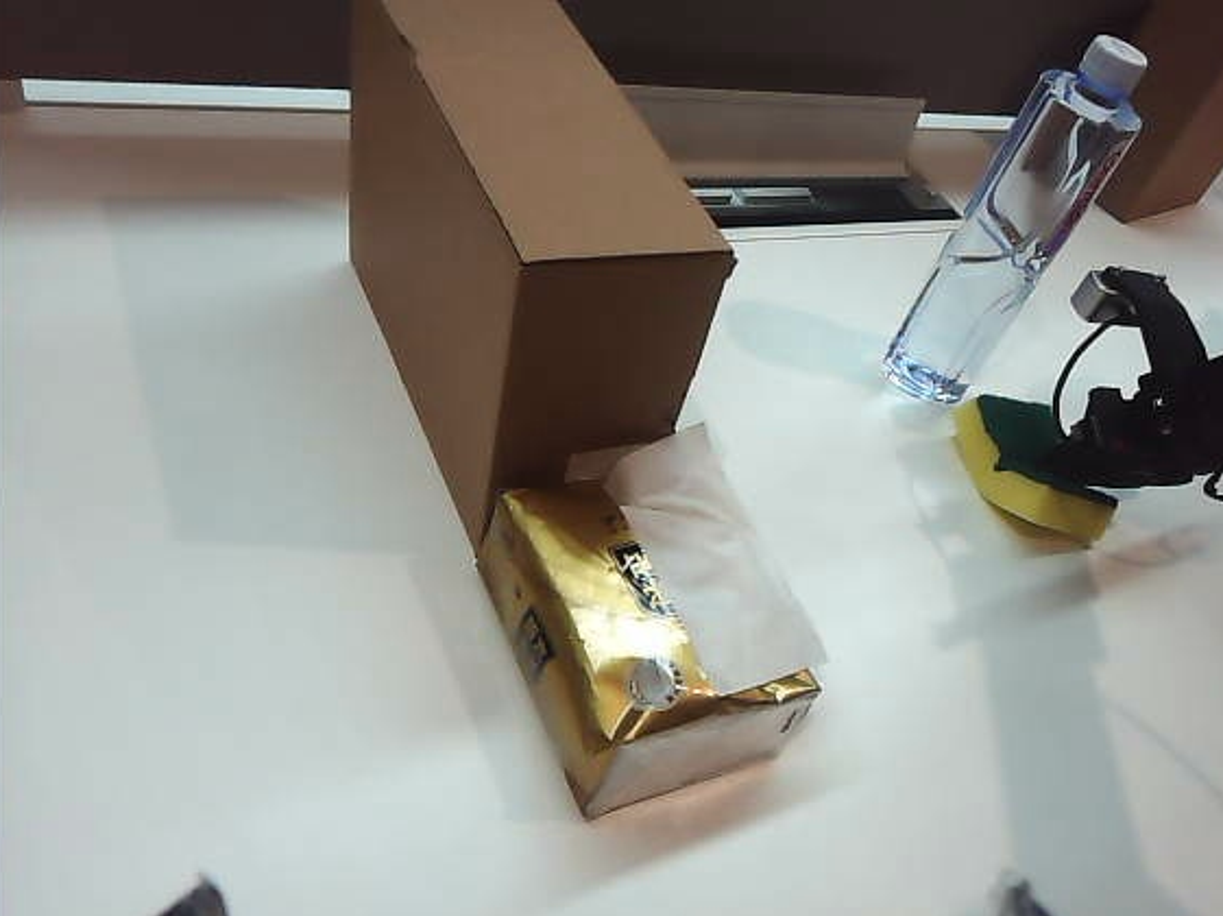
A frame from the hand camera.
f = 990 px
The bottle at (1075,125) — real length, in centimetres? Roughly is fine. Spell it out.
Answer: twenty-three centimetres
open gripper how much for the bottle at (1075,125), in centimetres? Roughly is fine. Spell it out.
Answer: six centimetres
Which would the camera see as farther away: the sponge at (1003,437) or the cardboard box at (539,260)?
Answer: the sponge
Depth to the tissue pack at (635,718), please. Measure in centimetres. Roughly is fine. Spell it out.
Answer: thirty-eight centimetres
